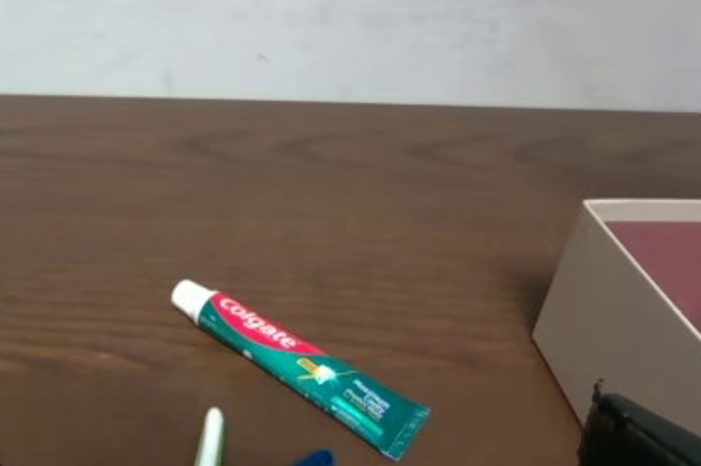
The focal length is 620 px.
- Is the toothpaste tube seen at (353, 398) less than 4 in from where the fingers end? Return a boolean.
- false
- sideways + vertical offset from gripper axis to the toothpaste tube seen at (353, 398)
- 1.5 in to the right, then 5.3 in down
